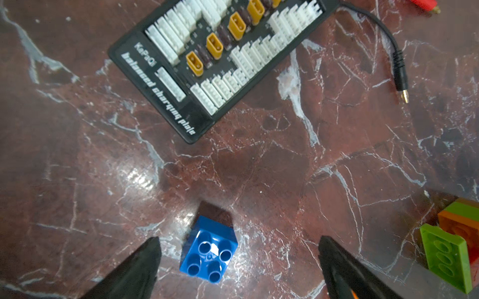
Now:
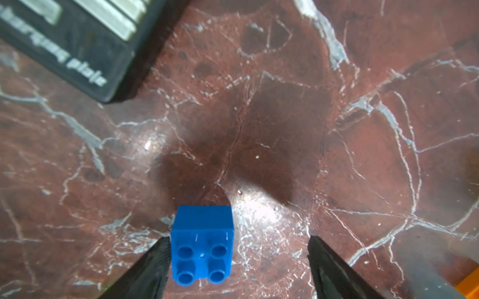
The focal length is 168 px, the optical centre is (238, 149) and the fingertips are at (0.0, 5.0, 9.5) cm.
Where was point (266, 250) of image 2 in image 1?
[255, 269]
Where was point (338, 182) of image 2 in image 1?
[310, 219]
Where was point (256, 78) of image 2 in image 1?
[268, 143]
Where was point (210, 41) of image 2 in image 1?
[246, 119]
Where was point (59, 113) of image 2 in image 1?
[145, 141]
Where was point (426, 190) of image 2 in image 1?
[366, 235]
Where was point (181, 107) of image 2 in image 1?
[221, 151]
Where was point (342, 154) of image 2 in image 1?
[314, 199]
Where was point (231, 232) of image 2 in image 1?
[235, 245]
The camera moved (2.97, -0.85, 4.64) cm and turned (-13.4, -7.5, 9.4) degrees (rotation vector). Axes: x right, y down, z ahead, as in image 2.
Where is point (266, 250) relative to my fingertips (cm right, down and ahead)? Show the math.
Same point in image 1: (255, 269)
Lens distortion: small
Corrected for the turn = (255, 269) rotated by (13.4, 7.5, -9.4) degrees = (289, 214)
Parallax in y = 214 - 250 = -36 px
Pixels from centre = 214 - 149 = 65 px
Depth = (focal length * move down - pixels from centre * move ahead) / parallax = (168 * (-0.85) - 65 * 4.64) / (-36) = (-142.8 - 301.6) / (-36) = -444.4 / (-36) = 12.3 cm
Right of the camera ≈ 2.0 cm
Down from the camera ≈ 6.9 cm
From the fingertips = (right, down, depth) - fingertips = (2.0, 6.9, 12.3) - (0.0, 5.0, 9.5) = (2.0, 1.9, 2.8) cm
Is that point where the fingertips would close? no
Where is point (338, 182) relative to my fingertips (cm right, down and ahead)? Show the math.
Same point in image 1: (310, 219)
Lens distortion: small, but non-square pixels can throw off triangulation
Depth by eye ≈ 10.9 cm
Right of the camera = (x - centre x) * depth / focal length = (338 - 238) * 10.9 / 168 = 6.5 cm
Down from the camera = (y - centre y) * depth / focal length = (182 - 149) * 10.9 / 168 = 2.1 cm
From the fingertips = (right, down, depth) - fingertips = (6.5, 2.1, 10.9) - (0.0, 5.0, 9.5) = (6.5, -2.9, 1.4) cm
Is that point where the fingertips would close? no
